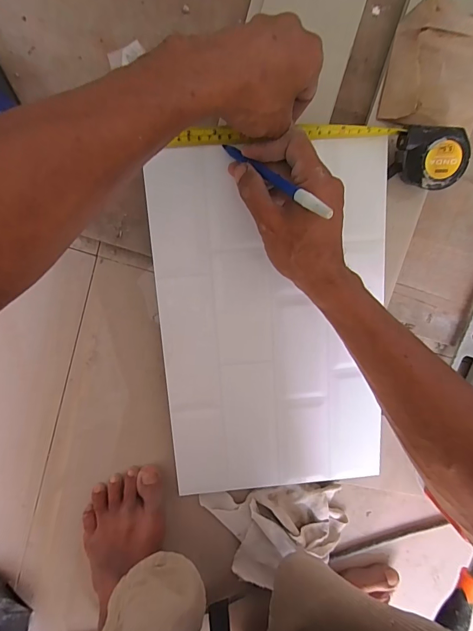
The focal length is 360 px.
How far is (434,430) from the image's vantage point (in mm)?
278

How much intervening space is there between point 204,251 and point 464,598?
0.472 m

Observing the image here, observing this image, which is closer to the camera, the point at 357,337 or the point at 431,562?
the point at 357,337

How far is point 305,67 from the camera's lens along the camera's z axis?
273 mm

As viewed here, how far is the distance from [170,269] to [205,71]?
0.651 ft

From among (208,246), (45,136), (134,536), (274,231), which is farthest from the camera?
(134,536)

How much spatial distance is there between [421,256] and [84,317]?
39.9 centimetres

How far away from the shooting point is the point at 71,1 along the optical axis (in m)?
0.362

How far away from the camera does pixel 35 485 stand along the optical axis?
0.449m

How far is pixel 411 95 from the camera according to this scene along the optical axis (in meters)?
0.372

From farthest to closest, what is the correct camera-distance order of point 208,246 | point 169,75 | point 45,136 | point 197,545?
point 197,545, point 208,246, point 169,75, point 45,136

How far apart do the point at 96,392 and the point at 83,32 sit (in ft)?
1.271

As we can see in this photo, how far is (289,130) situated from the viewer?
1.008 ft

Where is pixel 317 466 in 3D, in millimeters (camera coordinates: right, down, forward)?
(100, 185, 448)

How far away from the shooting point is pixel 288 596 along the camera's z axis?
38.1 cm

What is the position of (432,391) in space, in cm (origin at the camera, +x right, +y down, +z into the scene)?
(15.2, 5.9, 28.1)

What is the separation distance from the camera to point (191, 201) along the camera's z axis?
1.233ft

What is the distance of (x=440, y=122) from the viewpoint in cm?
38.4

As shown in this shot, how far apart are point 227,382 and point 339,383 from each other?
131 mm

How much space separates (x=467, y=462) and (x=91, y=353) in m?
0.383

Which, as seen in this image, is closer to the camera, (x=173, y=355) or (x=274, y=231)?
(x=274, y=231)

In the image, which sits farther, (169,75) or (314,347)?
(314,347)

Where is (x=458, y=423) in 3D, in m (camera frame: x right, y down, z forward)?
(0.164, 0.080, 0.270)
